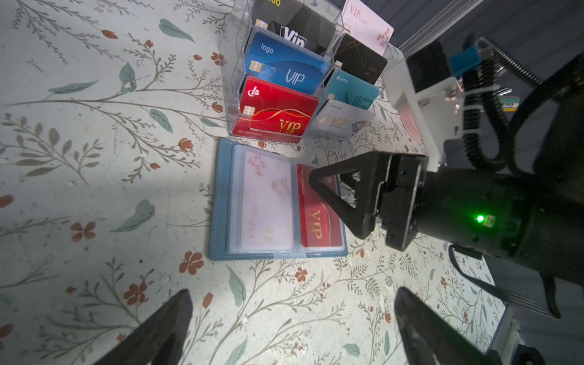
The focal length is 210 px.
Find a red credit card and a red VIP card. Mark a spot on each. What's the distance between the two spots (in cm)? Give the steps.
Red credit card: at (276, 108), depth ≈ 21.2 cm
Red VIP card: at (321, 227), depth ≈ 22.4 cm
Offset across the image ≈ 12.7 cm
Depth offset = 22.4 - 21.2 = 1.2 cm
Distance = sqrt(offset across the image^2 + depth offset^2) = sqrt(12.7^2 + 1.2^2) = 12.8 cm
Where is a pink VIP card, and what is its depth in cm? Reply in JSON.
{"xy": [370, 29], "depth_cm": 24.5}
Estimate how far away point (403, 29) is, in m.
0.622
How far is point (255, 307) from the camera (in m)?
0.176
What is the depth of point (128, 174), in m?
0.152
